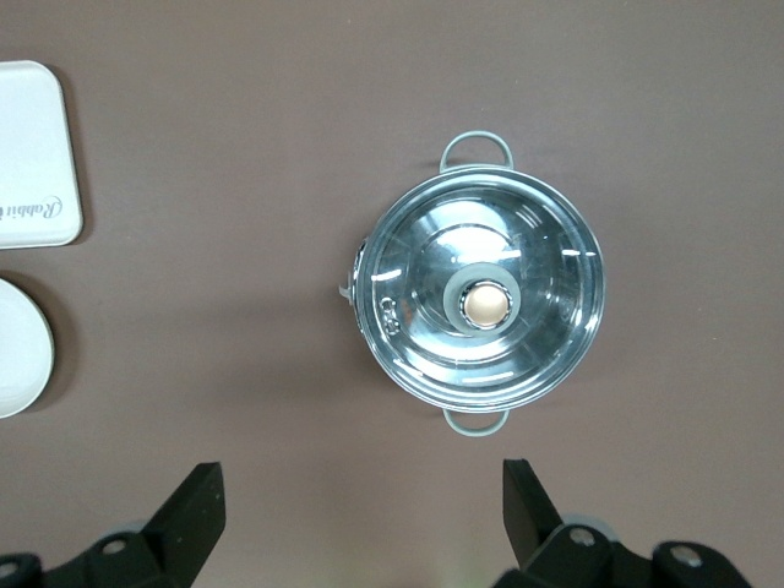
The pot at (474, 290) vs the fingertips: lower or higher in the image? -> In the image, the pot at (474, 290) appears higher than the fingertips.
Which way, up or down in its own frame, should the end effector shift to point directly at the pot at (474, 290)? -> The gripper should go up.
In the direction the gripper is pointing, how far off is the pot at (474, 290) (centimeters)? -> About 25.3 cm, forward only.
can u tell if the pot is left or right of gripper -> The pot? right.
